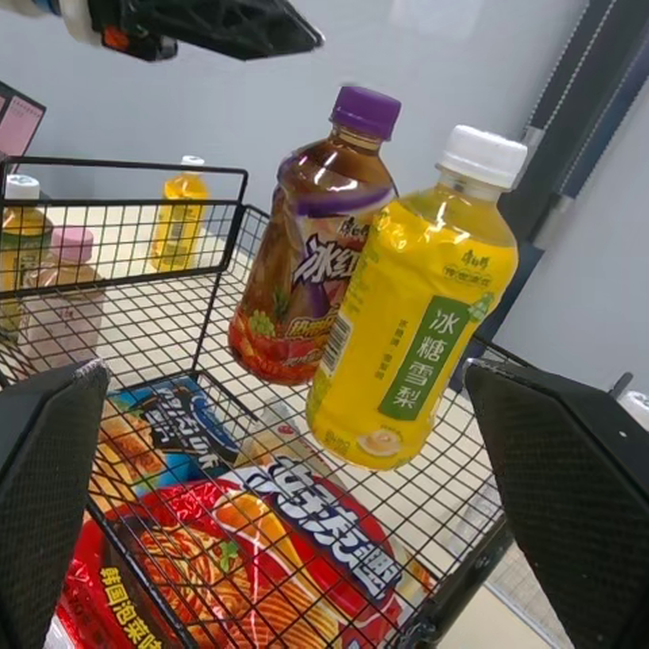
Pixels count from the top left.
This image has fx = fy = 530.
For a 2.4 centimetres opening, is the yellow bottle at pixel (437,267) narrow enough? No
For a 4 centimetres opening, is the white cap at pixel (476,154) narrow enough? Yes
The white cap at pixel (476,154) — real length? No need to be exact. I'd guess 3 centimetres.
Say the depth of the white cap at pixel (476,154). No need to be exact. It's about 19 centimetres away.
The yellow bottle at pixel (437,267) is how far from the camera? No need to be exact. Looks like 20 centimetres.
